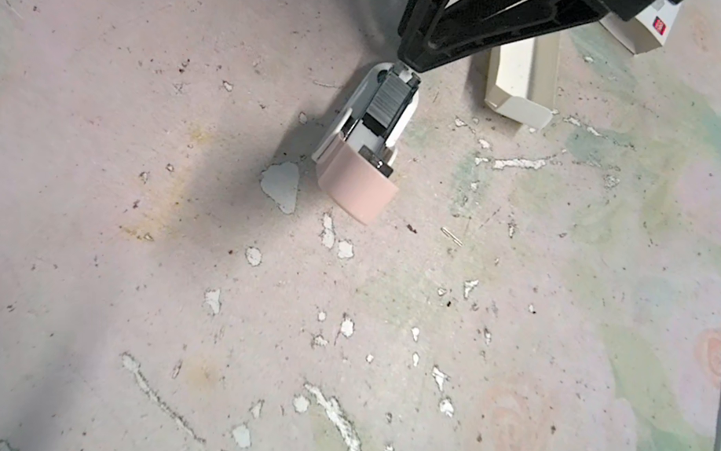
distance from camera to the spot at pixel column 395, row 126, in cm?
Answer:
22.8 cm
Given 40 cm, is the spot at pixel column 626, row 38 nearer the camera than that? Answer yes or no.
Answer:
yes
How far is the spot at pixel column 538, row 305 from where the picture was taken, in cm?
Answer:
26.7 cm
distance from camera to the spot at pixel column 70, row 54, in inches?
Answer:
7.7 in
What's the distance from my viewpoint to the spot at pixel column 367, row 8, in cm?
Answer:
25.8 cm
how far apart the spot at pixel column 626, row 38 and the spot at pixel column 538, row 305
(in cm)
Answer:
16.5 cm
